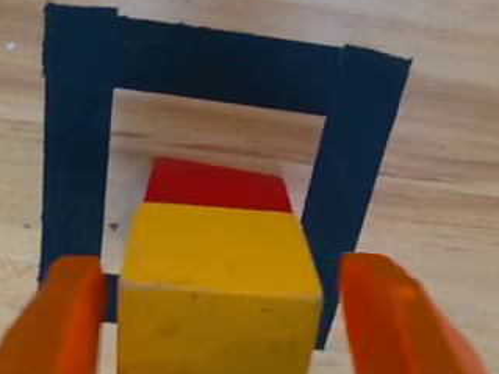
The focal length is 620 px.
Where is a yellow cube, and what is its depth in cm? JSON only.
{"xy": [211, 307], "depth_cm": 11.6}
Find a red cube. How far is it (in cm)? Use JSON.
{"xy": [218, 187], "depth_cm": 17.8}
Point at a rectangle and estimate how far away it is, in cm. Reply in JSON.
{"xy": [77, 136], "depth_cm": 18.4}
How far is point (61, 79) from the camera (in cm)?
17.6
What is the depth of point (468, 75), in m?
0.172
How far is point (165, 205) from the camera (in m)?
0.142
